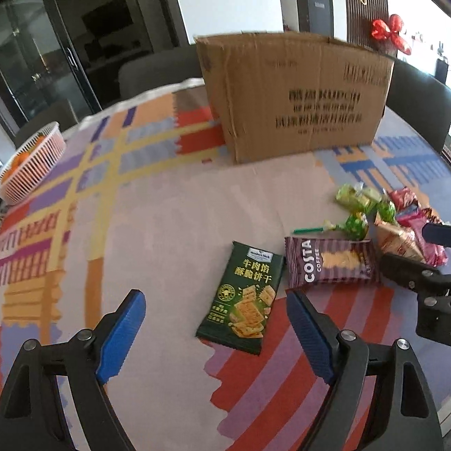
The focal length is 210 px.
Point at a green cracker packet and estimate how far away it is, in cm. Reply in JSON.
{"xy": [242, 295], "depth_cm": 16.3}
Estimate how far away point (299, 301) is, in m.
0.098
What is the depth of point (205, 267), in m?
0.192
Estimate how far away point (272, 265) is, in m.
0.170
